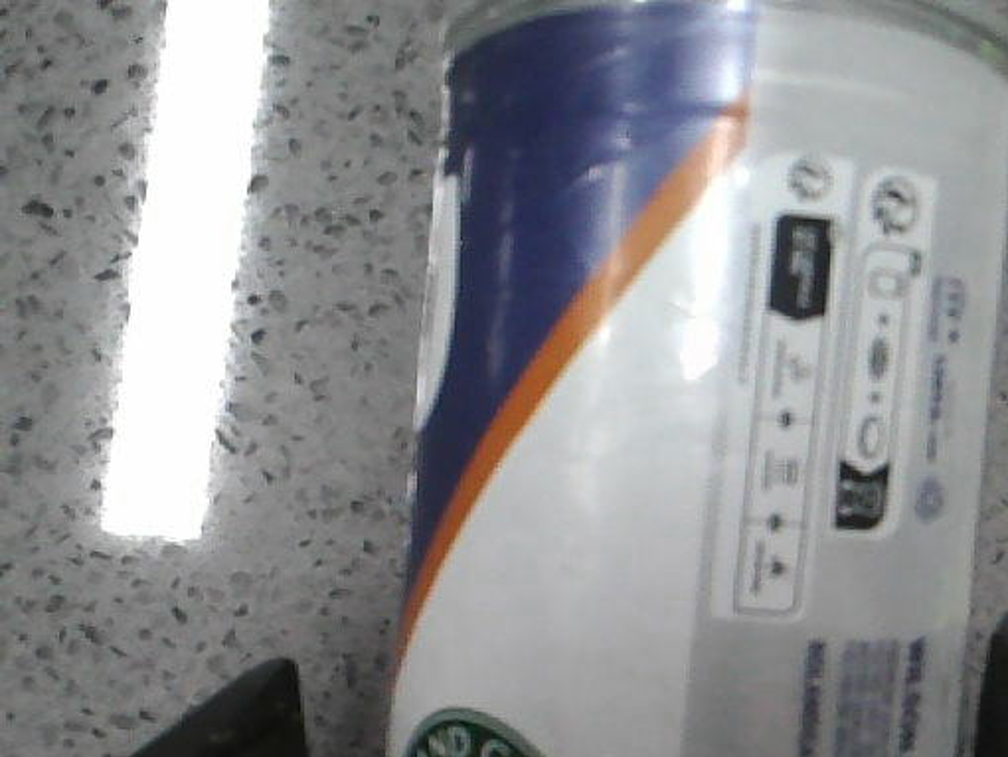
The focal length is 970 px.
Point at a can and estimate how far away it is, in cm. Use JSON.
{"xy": [718, 232], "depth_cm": 9.4}
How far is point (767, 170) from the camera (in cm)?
9.4
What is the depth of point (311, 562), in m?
0.154
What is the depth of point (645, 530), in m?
0.094
